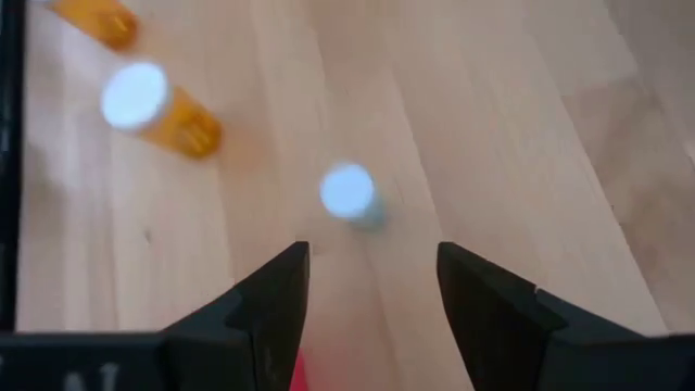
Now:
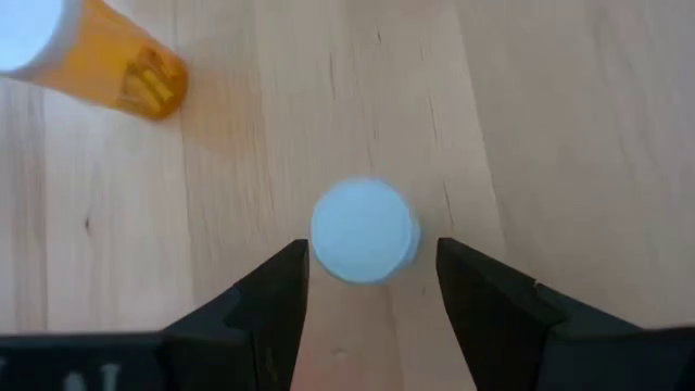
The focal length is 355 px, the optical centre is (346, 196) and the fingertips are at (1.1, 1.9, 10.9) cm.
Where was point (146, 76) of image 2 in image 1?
[192, 128]
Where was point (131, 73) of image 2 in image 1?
[182, 126]
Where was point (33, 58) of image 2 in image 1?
[145, 119]
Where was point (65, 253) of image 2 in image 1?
[130, 260]
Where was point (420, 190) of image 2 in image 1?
[381, 182]
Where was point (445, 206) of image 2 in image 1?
[398, 192]
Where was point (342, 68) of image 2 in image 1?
[325, 112]
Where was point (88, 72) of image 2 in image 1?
[167, 126]
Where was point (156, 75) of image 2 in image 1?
[199, 127]
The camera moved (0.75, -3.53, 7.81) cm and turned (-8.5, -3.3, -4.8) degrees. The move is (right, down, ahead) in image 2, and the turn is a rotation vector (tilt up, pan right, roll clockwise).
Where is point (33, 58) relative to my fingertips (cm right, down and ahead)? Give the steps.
In image 1: (145, 119)
Lens distortion: small
Corrected for the turn = (145, 119) rotated by (8.5, 3.3, 4.8) degrees = (172, 49)
Parallax in x = 172 − 33 = 139 px
Pixels from centre = 172 − 346 = -174 px
Depth = (focal length × move right − pixels from centre × move ahead) ÷ parallax = (355 × 0.75 − (-174) × 7.81) ÷ 139 = (266.25 − (-1358.94)) ÷ 139 = 1625.19 ÷ 139 = 11.7 cm
Right of the camera ≈ -10.5 cm
Down from the camera ≈ -4.6 cm
Offset = (right, down, depth) − fingertips = (-10.5, -4.6, 11.7) − (1.1, 1.9, 10.9) = (-11.6, -6.5, 0.8) cm
If I closed now, would that point be between the fingertips? no
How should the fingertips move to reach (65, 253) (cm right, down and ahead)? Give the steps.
In image 1: (130, 260)
Lens distortion: small
Corrected for the turn = (130, 260) rotated by (8.5, 3.3, 4.8) degrees = (157, 189)
Parallax in x = 157 − 65 = 92 px
Pixels from centre = 157 − 346 = -189 px
Depth = (focal length × move right − pixels from centre × move ahead) ÷ parallax = (355 × 0.75 − (-189) × 7.81) ÷ 92 = (266.25 − (-1476.09)) ÷ 92 = 1742.34 ÷ 92 = 18.9 cm
Right of the camera ≈ -15.2 cm
Down from the camera ≈ 3.1 cm
Offset = (right, down, depth) − fingertips = (-15.2, 3.1, 18.9) − (1.1, 1.9, 10.9) = (-16.3, 1.2, 8.0) cm
If I closed now, would that point be between the fingertips? no
